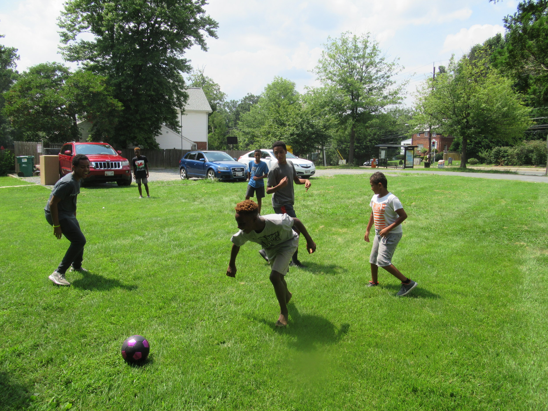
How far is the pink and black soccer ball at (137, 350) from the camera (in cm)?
304.1
